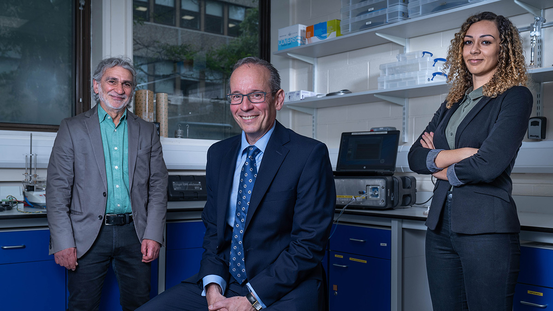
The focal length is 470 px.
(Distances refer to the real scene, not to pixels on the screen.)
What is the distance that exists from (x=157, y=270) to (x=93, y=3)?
1947 millimetres

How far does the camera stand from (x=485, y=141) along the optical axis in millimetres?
1681

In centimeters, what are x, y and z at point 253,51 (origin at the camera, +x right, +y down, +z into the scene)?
(-21, -93, 421)

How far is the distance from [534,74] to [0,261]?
2749 millimetres

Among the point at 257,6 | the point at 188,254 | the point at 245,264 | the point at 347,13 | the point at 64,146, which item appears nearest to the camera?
the point at 245,264

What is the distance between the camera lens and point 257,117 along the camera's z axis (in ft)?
5.16

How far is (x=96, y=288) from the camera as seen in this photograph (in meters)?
2.12

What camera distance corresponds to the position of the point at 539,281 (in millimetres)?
1929

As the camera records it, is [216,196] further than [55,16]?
No

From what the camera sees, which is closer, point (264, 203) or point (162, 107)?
point (264, 203)

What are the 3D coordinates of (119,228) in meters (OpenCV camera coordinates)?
(-0.71, 0.33, 2.13)

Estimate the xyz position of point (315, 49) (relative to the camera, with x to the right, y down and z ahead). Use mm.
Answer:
(298, -814, 3625)

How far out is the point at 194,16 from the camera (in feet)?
12.7

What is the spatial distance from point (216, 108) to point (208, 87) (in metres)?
0.19

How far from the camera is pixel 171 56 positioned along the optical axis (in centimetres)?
375

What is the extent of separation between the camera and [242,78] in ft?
5.05

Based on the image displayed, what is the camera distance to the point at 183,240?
2799 millimetres

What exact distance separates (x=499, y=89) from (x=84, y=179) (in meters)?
1.74

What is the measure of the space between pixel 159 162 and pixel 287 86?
1917mm

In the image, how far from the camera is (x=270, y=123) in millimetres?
1620

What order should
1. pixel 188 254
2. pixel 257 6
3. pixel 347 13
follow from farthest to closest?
pixel 257 6 > pixel 347 13 > pixel 188 254

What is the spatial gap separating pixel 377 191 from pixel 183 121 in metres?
1.75

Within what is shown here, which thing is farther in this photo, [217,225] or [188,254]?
[188,254]
